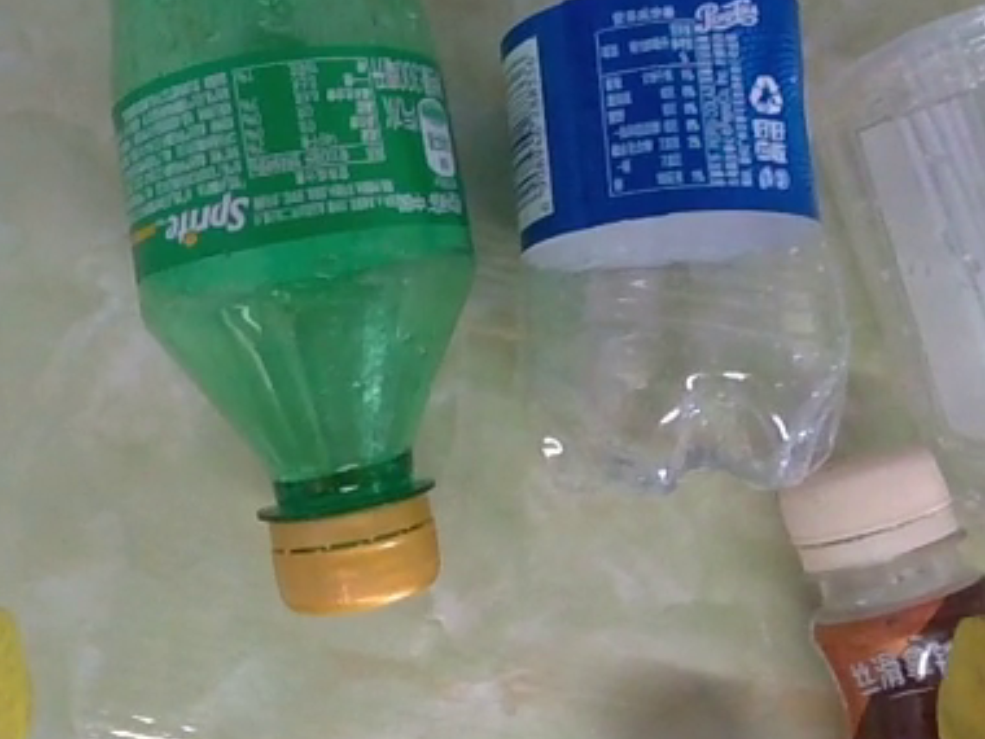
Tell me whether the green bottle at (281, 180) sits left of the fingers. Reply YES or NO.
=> YES
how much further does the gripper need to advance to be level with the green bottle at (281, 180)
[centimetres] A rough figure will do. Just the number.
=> 8
